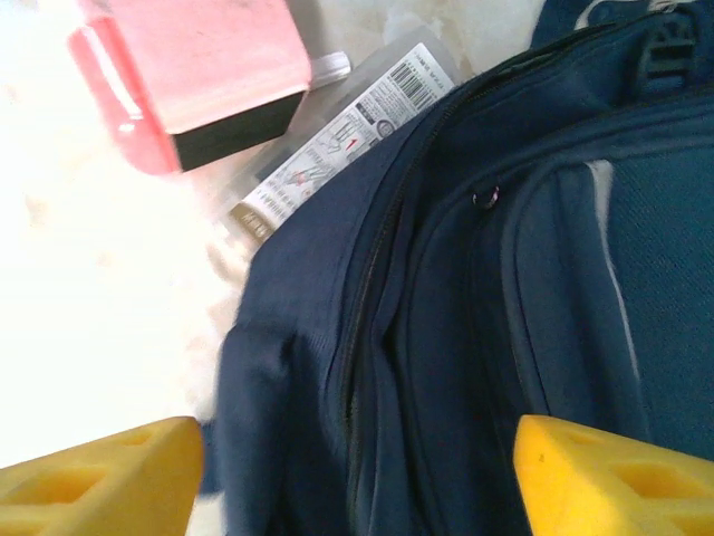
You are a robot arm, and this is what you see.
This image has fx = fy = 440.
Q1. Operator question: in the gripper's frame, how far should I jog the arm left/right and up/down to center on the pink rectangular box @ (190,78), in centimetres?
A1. 4.8 centimetres to the left; 6.8 centimetres up

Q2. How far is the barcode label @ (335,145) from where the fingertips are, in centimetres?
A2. ~11.8 centimetres

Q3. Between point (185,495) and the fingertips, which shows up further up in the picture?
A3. the fingertips

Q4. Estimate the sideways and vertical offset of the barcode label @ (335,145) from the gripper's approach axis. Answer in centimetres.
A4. 0.9 centimetres to the left; 4.2 centimetres up

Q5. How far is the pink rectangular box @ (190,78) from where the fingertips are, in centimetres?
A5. ~10.6 centimetres

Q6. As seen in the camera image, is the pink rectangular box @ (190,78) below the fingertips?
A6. no

